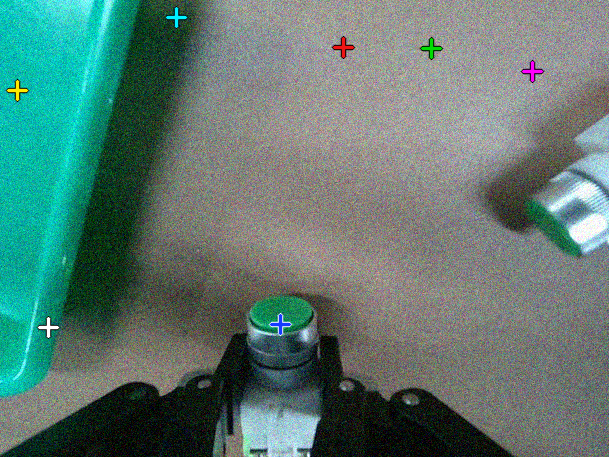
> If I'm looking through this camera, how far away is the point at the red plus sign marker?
Estimated at 13 cm.
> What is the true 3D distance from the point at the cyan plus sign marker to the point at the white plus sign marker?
Around 12 cm.
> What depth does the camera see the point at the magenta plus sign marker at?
Estimated at 12 cm.
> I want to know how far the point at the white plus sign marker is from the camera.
That's 14 cm.
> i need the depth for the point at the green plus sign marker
Roughly 13 cm from the viewpoint.
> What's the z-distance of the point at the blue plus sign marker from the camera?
Around 14 cm.
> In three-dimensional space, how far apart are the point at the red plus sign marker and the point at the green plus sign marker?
That's roughly 3 cm.
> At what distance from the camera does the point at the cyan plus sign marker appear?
Its depth is about 13 cm.
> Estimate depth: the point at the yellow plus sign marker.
That's 14 cm.
